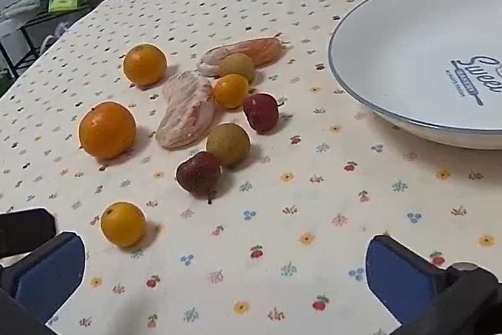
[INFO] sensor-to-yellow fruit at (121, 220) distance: 0.259 m
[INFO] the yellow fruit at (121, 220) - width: 0.026 m
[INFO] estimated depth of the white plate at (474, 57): 0.297 m
